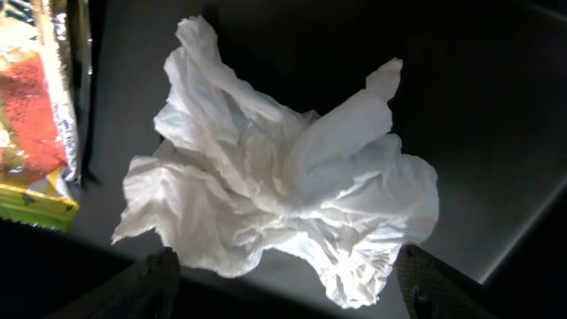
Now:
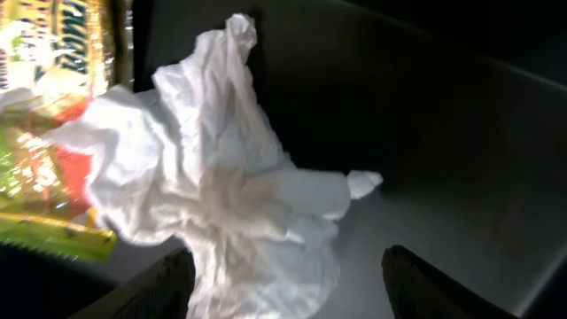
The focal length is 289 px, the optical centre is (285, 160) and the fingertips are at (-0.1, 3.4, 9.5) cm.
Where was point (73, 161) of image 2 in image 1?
[27, 123]
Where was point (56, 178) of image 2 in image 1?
[9, 141]
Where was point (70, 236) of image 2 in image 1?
[28, 202]
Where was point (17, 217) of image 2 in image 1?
out of view
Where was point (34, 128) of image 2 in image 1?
out of view
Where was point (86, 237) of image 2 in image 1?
[46, 204]
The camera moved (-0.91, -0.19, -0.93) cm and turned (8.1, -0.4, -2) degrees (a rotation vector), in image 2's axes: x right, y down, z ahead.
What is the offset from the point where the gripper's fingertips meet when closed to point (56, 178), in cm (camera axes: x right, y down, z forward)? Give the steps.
Same point in image 1: (9, 141)
Lens distortion: small
Corrected for the turn = (9, 141) rotated by (-8.1, 0.4, 2) degrees = (13, 172)
Shift in x = 13 - 56 = -43 px
Pixels from centre = 13 - 285 = -272 px
Depth = (focal length * move right - pixels from centre * move ahead) / shift = (289 * (-0.91) - (-272) * (-0.93)) / (-43) = (-262.99 - 252.96) / (-43) = -515.95 / (-43) = 12.0 cm
Right of the camera ~ -9.7 cm
Down from the camera ~ 0.8 cm
Offset = (right, down, depth) - fingertips = (-9.7, 0.8, 12.0) - (-0.1, 3.4, 9.5) = (-9.6, -2.6, 2.5) cm
Between the fingers? no
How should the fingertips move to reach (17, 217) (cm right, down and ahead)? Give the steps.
Same point in image 1: out of view, so can't triangulate
Depth by eye ~ 11.3 cm
Right of the camera = (x - centre x) * depth / focal length = (17 - 285) * 11.3 / 289 = -10.5 cm
Down from the camera = (y - centre y) * depth / focal length = (217 - 160) * 11.3 / 289 = 2.2 cm
Offset = (right, down, depth) - fingertips = (-10.5, 2.2, 11.3) - (-0.1, 3.4, 9.5) = (-10.4, -1.2, 1.8) cm
Between the fingers? no
